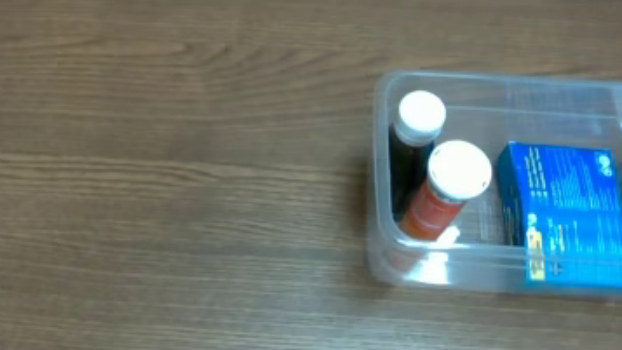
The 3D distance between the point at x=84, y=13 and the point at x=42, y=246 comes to 23 cm.
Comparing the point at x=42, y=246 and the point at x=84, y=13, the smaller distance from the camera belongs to the point at x=42, y=246.
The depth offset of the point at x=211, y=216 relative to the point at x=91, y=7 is -9 cm.
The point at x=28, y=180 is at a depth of 43 cm.
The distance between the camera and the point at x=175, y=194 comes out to 44 cm.
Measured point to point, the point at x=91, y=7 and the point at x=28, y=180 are 18 cm apart.
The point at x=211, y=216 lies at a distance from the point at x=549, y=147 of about 27 cm.
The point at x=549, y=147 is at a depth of 45 cm.
